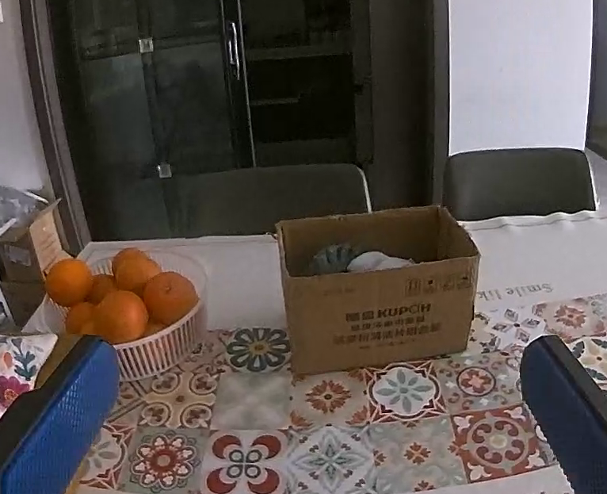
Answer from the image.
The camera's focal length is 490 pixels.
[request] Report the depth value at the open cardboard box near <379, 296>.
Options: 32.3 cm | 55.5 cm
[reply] 55.5 cm
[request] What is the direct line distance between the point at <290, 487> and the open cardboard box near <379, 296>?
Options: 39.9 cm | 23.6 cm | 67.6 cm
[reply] 23.6 cm
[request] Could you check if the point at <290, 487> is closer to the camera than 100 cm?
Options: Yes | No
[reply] Yes
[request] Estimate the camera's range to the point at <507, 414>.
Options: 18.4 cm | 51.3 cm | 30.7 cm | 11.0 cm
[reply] 51.3 cm
